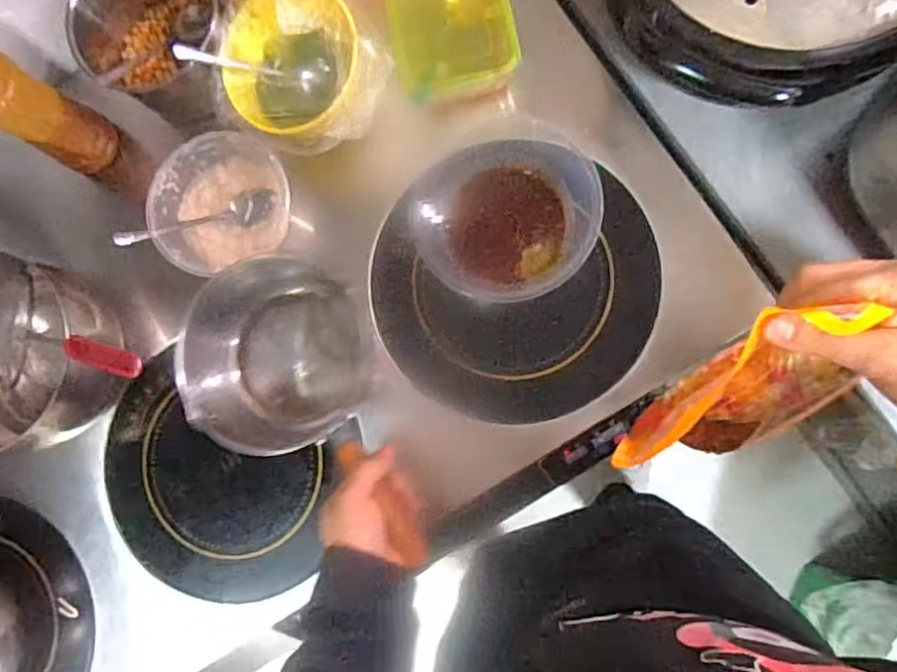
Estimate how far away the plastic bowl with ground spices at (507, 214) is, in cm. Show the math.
Opposite edges: (406, 214), (604, 214)
True span parallel to the image plane ≈ 20.2 cm
Span in pixels = 604 - 406 = 198 px
Focal length ≈ 630 px
Distance from the camera = focal length * true span / span in pixels = 630 * 20.2 / 198 = 64.3 cm
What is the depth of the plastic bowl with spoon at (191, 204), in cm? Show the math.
Opposite edges: (113, 235), (287, 235)
True span parallel to the image plane ≈ 18.3 cm
Span in pixels = 287 - 113 = 174 px
Distance from the camera = focal length * true span / span in pixels = 630 * 18.3 / 174 = 66.3 cm
